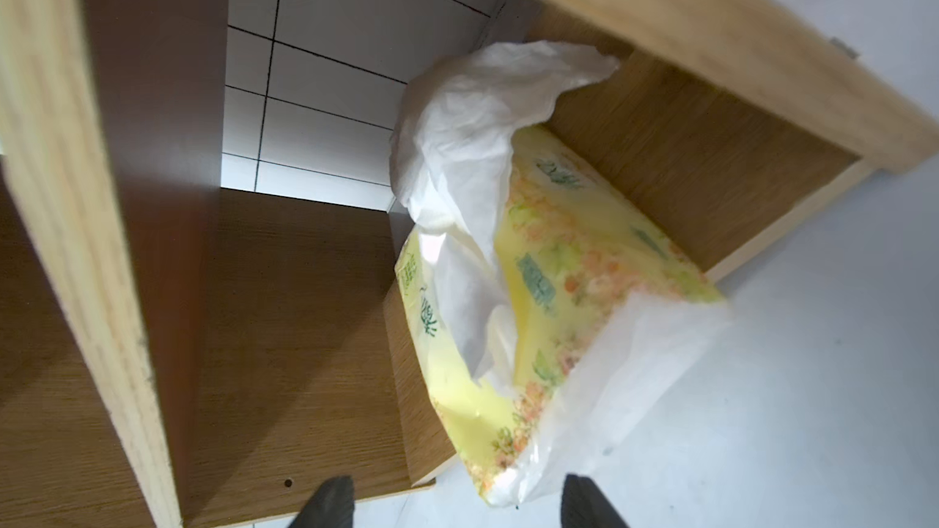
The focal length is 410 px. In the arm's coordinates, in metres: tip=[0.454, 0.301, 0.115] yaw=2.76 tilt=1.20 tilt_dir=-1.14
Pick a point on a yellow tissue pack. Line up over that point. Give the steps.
Yellow tissue pack: pixel (584, 256)
Where the gripper would land: (712, 461)
Gap right in the image ≈ 0.012 m (measured parallel to the ground, though from here the point appears left of the landing spot)
Gap up in the image ≈ 0.056 m
Image right, in the arm's axes = (cos(yaw), sin(yaw)) = (cos(2.76), sin(2.76)) = (-0.928, 0.372)
Image up, in the arm's axes = (-sin(yaw), cos(yaw)) = (-0.372, -0.928)
Move = gap right × image right + gap up × image up = 0.012 × (-0.928, 0.372) + 0.056 × (-0.372, -0.928) = (-0.032, -0.048) m
New position = tip + move = (0.454, 0.301) + (-0.032, -0.048) = (0.422, 0.253) m
Length of the move = √((-0.032)² + (-0.048)²) = 0.058 m
Already lined up (within 0.02 m)? 0.058 ≥ 0.02, so no
